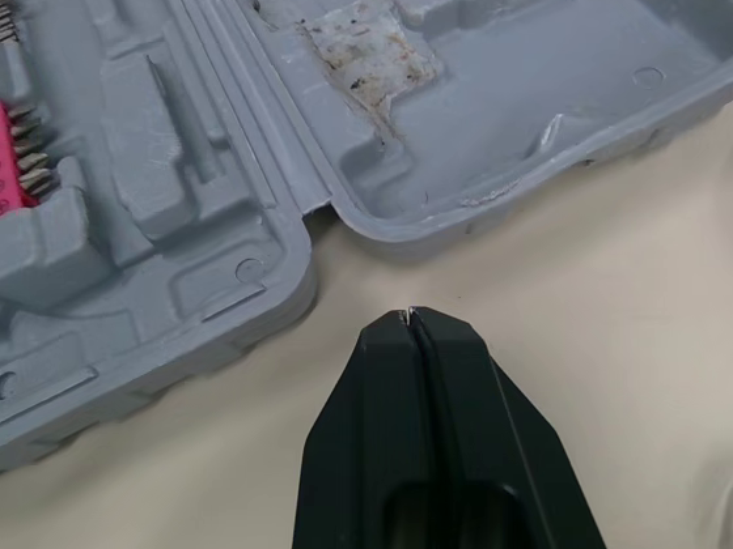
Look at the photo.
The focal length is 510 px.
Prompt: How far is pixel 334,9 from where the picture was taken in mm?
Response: 175

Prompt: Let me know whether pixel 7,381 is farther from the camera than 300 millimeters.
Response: no

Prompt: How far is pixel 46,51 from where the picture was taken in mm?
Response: 179

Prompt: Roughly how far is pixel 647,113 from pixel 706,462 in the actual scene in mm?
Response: 80

